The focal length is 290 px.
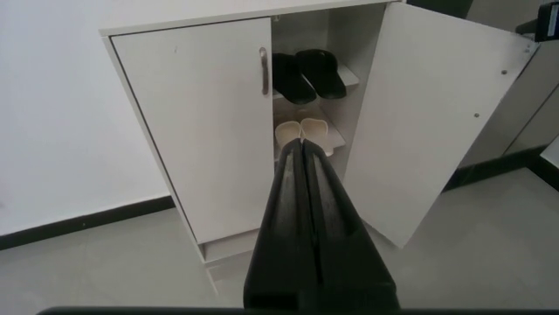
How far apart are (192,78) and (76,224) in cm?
94.3

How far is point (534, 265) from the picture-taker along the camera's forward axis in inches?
42.91

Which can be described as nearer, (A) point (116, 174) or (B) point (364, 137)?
(B) point (364, 137)

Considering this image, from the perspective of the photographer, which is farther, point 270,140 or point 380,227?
point 380,227

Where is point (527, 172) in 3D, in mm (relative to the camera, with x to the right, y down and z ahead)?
(1208, 59, 1384)

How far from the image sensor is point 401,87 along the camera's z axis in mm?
676

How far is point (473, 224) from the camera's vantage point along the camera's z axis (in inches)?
47.21

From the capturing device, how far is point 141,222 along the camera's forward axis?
1.182m

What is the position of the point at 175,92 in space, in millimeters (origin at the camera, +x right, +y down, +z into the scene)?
(-198, -132, 556)

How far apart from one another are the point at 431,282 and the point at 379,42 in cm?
87.5

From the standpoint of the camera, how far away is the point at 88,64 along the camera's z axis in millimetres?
763

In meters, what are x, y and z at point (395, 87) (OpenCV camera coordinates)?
(0.281, -0.177, 0.690)

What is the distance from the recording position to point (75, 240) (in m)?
1.126

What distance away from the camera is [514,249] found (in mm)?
1129

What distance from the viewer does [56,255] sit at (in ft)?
3.563

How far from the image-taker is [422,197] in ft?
2.690

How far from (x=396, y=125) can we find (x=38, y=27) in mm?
909

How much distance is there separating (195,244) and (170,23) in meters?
0.690

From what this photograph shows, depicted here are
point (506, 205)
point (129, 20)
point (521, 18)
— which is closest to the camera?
point (129, 20)

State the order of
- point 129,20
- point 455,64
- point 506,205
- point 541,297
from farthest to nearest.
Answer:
point 506,205 → point 541,297 → point 455,64 → point 129,20

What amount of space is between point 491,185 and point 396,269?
2.218 feet

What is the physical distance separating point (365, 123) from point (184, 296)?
83.7 centimetres

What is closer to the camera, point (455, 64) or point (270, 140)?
point (455, 64)
